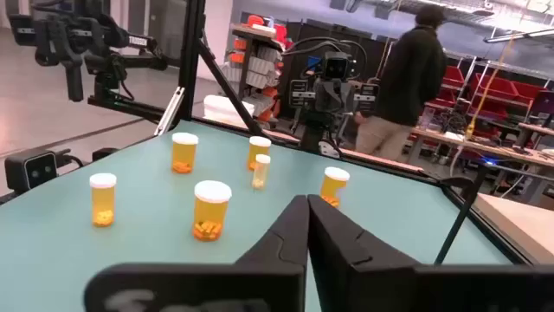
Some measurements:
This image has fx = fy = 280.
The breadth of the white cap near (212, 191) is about 4.4 cm.
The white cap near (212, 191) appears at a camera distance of 34.5 cm.
